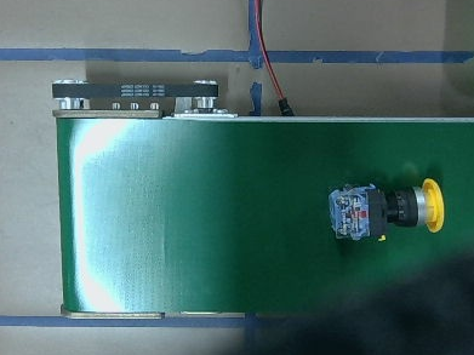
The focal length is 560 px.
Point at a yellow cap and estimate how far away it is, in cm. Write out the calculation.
Location: (435, 207)
Opposite edges: (431, 179), (437, 232)
Size in pixels = sqrt((437 - 431)^2 + (232 - 179)^2) = 53 px
True size ≈ 3.9 cm
Depth = focal length * true size / size in pixels = 560 * 3.9 / 53 = 41.2 cm
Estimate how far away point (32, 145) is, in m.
0.487
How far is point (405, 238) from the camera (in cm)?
42.8
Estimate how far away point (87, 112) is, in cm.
41.1
